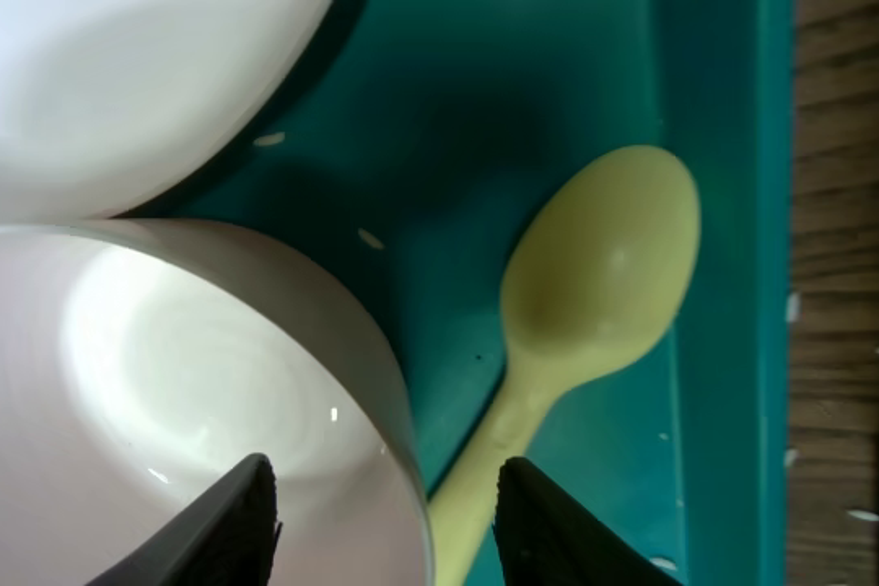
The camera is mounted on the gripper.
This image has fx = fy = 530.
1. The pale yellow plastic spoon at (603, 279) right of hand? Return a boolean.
True
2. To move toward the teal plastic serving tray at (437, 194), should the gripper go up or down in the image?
Up.
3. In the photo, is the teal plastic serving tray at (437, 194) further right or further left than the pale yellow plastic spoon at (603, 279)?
Left.
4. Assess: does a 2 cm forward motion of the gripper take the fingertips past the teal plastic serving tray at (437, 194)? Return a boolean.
False
